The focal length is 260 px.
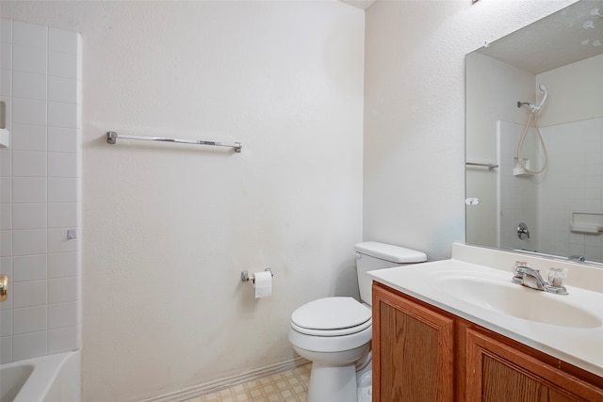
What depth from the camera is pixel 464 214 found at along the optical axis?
4.05 feet

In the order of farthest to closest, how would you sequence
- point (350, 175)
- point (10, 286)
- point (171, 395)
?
point (350, 175) > point (171, 395) > point (10, 286)

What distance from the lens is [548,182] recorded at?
98 cm

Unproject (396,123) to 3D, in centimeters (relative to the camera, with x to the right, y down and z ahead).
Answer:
(57, -47, 159)

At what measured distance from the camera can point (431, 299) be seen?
78 cm

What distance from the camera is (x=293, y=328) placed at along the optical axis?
127 centimetres

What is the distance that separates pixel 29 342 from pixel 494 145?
2.17 m

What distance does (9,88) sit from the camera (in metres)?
1.08

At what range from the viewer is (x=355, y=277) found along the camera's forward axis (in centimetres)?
187

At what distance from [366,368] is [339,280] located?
528 mm

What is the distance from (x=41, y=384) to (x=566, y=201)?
201 centimetres

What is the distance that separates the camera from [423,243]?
4.65 feet

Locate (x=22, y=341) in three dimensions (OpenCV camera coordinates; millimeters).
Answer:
(-1174, 590, 1104)

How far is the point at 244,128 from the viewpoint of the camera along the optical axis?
1521 mm

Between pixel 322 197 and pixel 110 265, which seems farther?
pixel 322 197

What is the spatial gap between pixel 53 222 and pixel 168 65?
914 millimetres

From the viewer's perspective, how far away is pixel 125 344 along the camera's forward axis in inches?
51.0

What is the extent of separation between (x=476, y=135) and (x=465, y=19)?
0.55 metres

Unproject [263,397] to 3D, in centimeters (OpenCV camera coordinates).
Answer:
(-21, 107, 143)

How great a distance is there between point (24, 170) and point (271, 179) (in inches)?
43.2

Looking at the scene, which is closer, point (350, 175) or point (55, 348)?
point (55, 348)

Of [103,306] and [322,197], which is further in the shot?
[322,197]

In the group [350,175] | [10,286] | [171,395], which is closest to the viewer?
[10,286]
